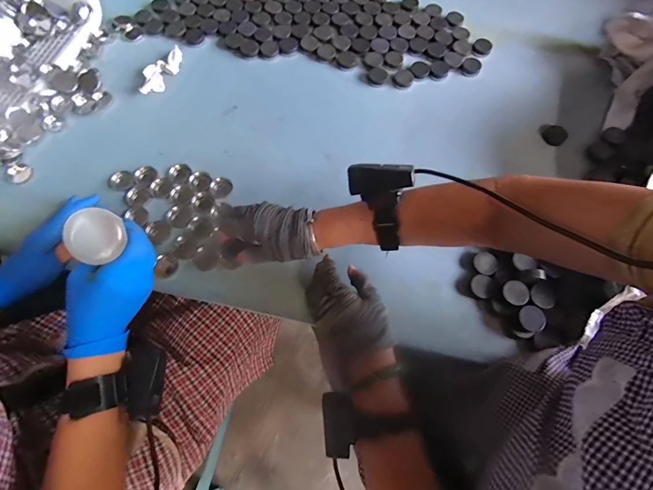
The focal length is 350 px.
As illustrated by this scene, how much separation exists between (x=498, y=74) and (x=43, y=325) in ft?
2.70

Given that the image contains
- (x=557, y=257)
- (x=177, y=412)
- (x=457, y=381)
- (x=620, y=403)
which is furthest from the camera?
(x=177, y=412)

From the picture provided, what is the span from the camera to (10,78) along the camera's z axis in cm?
57.3

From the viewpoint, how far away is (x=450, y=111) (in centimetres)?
58.1

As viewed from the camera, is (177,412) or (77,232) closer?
(77,232)

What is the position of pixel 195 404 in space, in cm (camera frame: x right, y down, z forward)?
(-18.5, 22.5, 48.8)

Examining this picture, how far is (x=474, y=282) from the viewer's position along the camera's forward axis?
0.47 meters

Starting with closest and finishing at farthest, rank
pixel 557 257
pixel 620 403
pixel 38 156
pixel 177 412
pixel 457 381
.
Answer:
pixel 620 403 → pixel 557 257 → pixel 457 381 → pixel 177 412 → pixel 38 156

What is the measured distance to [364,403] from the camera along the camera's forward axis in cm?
43.0

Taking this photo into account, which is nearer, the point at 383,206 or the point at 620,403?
the point at 620,403

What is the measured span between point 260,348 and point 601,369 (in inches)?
23.61

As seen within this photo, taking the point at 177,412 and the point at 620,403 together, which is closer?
the point at 620,403

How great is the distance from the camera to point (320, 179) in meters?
0.58

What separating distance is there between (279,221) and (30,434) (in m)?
0.36

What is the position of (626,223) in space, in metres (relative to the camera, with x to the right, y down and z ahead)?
(0.231, -0.016, 0.268)

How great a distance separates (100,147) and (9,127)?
137 millimetres

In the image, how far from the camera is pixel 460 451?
1.300 feet

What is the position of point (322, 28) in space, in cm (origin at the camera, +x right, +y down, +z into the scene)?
(-0.8, -40.3, 64.6)

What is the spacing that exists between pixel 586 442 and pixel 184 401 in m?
0.46

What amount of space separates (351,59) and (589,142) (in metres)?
0.42

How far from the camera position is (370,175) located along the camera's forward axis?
0.37 m

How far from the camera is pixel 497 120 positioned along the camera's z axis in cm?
58.1

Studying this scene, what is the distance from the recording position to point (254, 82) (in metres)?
0.60
